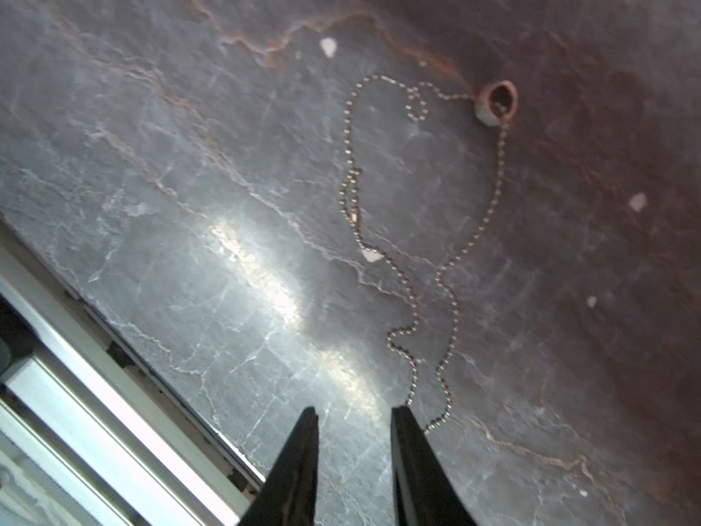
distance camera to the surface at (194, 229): 13.0 centimetres
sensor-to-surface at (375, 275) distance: 13.3 centimetres
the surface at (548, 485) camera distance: 15.2 centimetres
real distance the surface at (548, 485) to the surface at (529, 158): 15.3 centimetres
